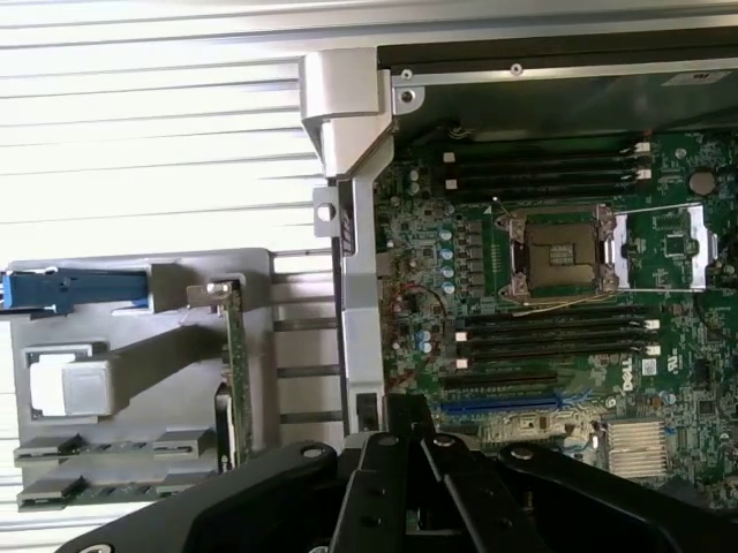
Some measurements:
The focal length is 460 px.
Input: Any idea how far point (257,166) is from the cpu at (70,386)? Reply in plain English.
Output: distance from point (257,166) to the cpu at (70,386) is roughly 215 millimeters
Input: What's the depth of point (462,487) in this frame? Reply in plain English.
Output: The range from the camera to point (462,487) is 87 millimeters.
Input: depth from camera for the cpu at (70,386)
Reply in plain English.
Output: The range from the camera to the cpu at (70,386) is 232 millimeters.
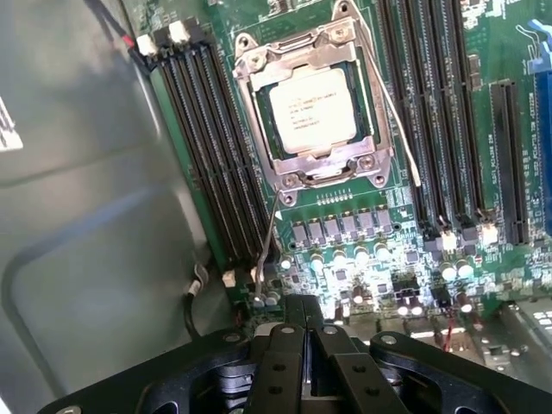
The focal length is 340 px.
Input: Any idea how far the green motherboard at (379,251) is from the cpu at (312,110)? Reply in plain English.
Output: distance from the green motherboard at (379,251) to the cpu at (312,110) is roughly 92 millimeters
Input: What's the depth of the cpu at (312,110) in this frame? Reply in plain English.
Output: The range from the camera to the cpu at (312,110) is 187 millimeters.
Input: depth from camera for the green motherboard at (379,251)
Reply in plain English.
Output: The range from the camera to the green motherboard at (379,251) is 206 millimeters.
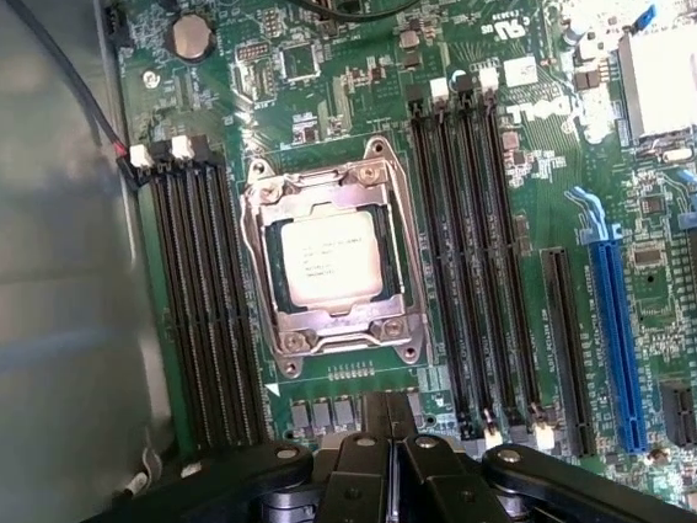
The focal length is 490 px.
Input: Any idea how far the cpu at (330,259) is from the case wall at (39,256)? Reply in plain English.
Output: distance from the cpu at (330,259) to the case wall at (39,256) is roughly 112 millimeters
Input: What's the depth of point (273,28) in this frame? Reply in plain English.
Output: The range from the camera to point (273,28) is 227 millimeters.
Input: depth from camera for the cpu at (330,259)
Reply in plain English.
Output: The range from the camera to the cpu at (330,259) is 216 millimeters.
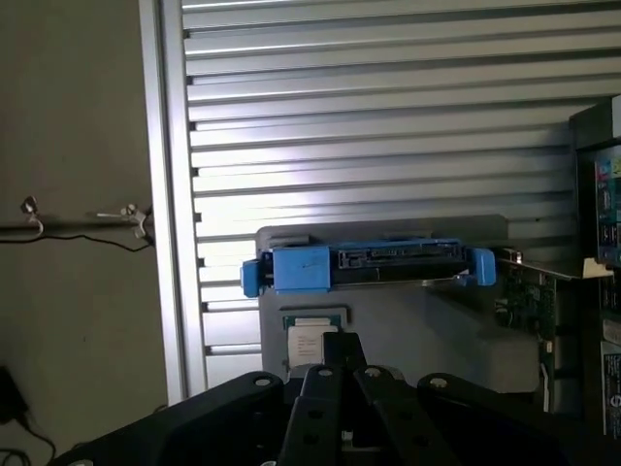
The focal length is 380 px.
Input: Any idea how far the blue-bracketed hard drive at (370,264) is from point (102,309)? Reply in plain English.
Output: distance from the blue-bracketed hard drive at (370,264) to point (102,309) is roughly 1241 millimeters
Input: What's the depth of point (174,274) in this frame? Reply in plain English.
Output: The range from the camera to point (174,274) is 338 millimeters.
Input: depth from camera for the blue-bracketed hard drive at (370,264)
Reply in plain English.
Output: The range from the camera to the blue-bracketed hard drive at (370,264) is 180 millimeters.
